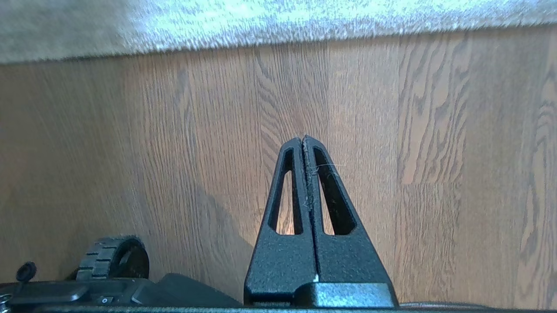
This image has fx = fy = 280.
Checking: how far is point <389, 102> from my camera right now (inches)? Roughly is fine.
19in

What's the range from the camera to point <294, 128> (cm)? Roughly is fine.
51cm

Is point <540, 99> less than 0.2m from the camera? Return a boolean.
False

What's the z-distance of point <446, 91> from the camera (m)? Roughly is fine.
0.49m

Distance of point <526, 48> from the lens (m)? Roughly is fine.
0.47m

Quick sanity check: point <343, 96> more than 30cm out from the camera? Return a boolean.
True

